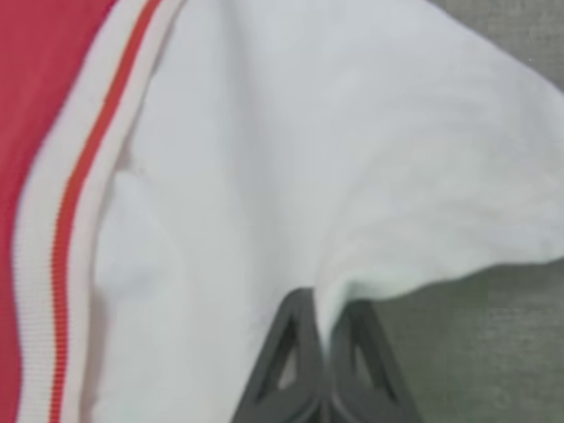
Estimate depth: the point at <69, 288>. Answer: 5.6in
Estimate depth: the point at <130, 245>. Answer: 5.6in
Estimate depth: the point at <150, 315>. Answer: 5.4in
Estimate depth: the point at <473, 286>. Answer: 4.9in
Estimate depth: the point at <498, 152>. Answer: 4.9in
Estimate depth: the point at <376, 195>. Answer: 5.0in
